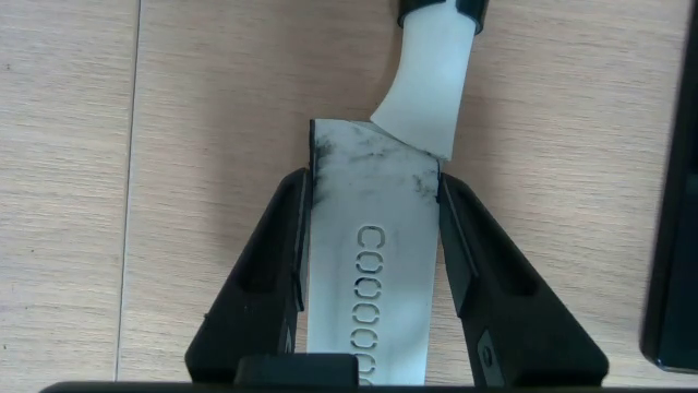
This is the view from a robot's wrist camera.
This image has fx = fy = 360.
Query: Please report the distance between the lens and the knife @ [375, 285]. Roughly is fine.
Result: 12 cm.
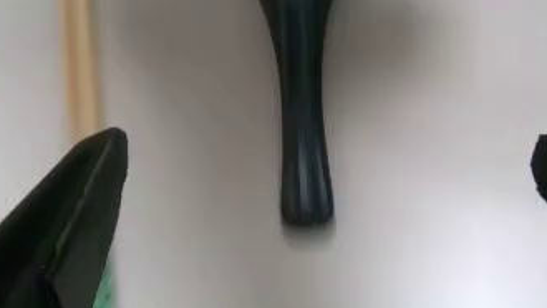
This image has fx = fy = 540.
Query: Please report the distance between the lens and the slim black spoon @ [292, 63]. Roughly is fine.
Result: 23 cm.
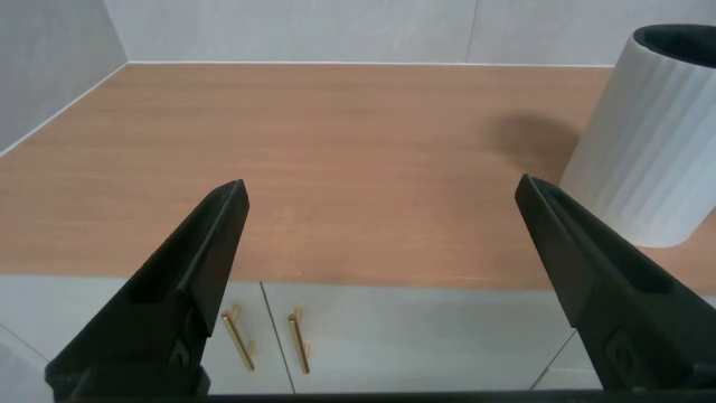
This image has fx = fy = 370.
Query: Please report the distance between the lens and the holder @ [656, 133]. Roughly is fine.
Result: 33 cm.
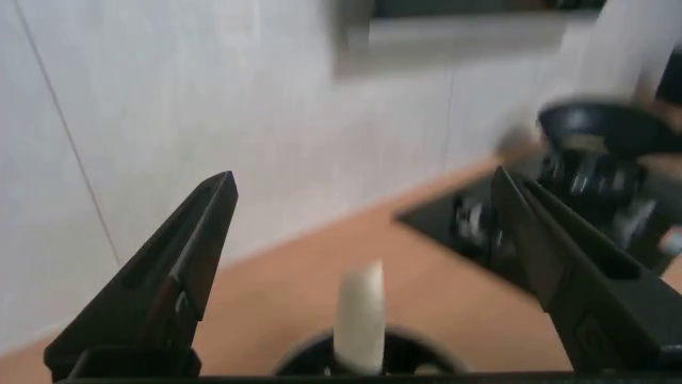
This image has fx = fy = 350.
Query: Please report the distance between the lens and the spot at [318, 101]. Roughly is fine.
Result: 65 cm.
